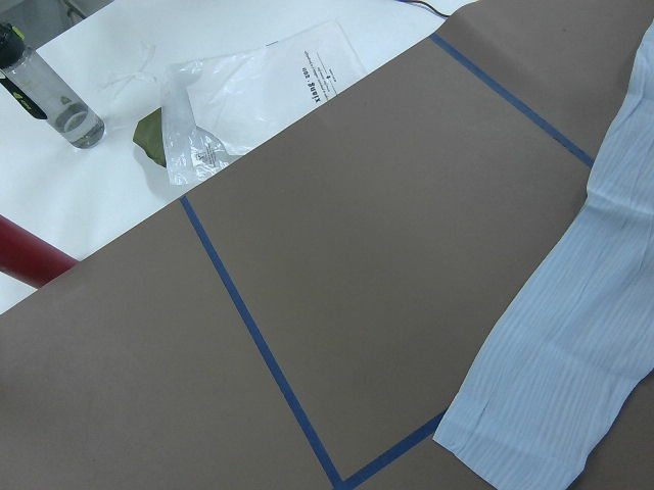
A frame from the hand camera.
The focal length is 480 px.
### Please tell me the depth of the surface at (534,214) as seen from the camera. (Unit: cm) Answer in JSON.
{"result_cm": 49.8}

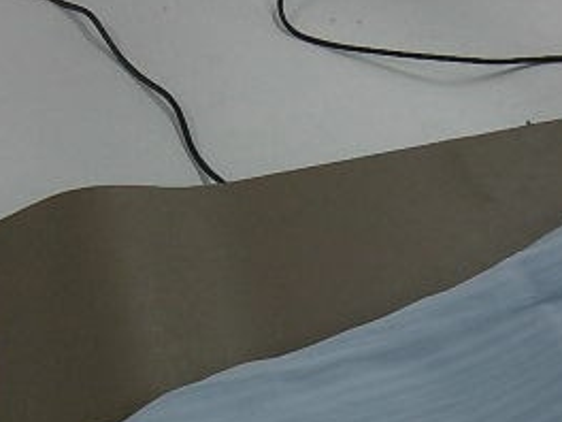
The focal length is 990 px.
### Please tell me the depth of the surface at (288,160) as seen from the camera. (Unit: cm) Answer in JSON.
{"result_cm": 55.3}

